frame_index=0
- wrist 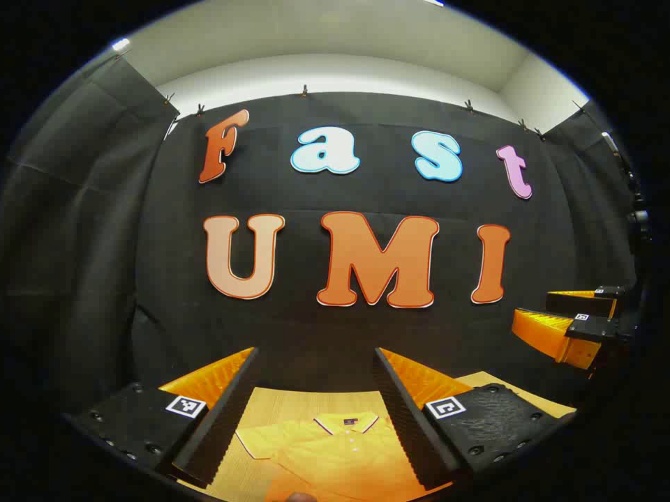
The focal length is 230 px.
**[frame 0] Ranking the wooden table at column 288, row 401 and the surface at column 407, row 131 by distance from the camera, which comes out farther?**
surface at column 407, row 131

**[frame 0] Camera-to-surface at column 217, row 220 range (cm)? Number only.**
72.7

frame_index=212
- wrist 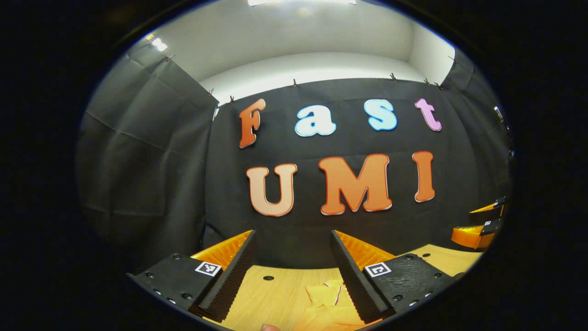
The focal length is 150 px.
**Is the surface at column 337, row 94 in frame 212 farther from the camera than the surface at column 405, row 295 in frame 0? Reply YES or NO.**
YES

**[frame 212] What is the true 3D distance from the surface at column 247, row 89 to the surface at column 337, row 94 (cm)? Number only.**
83.6

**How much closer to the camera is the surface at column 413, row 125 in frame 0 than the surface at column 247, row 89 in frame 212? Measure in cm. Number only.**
39.9

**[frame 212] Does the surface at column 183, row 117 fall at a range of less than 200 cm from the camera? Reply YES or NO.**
YES

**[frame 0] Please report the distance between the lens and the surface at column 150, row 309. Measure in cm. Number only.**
60.9

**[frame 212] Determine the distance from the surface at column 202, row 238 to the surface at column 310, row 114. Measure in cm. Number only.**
109.5

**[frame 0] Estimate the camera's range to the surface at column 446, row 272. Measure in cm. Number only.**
70.4

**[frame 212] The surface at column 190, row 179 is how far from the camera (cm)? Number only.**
70.2

